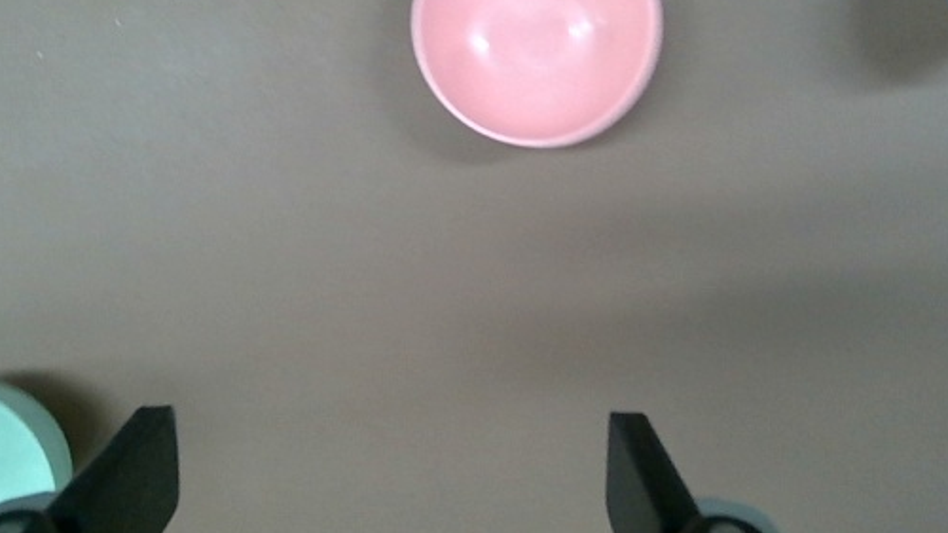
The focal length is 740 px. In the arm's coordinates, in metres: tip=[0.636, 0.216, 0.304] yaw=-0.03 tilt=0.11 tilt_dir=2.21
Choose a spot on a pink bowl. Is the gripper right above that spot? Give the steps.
Pink bowl: at (539, 14)
Going straight down, the gripper lands at: (461, 240)
Error right in the image ≈ 0.050 m
Error up in the image ≈ 0.141 m
Image right, in the arm's axes = (cos(yaw), sin(yaw)) = (cos(-0.03), sin(-0.03)) = (1.000, -0.030)
Image up, in the arm's axes = (-sin(yaw), cos(yaw)) = (0.030, 1.000)
Move = error right × image right + error up × image up = 0.050 × (1.000, -0.030) + 0.141 × (0.030, 1.000) = (0.054, 0.139) m
New position = tip + move = (0.636, 0.216) + (0.054, 0.139) = (0.690, 0.355) m
Length of the move = √(0.054² + 0.139²) = 0.149 m
Lined up (within 0.02 m)? 0.149 ≥ 0.02, so no
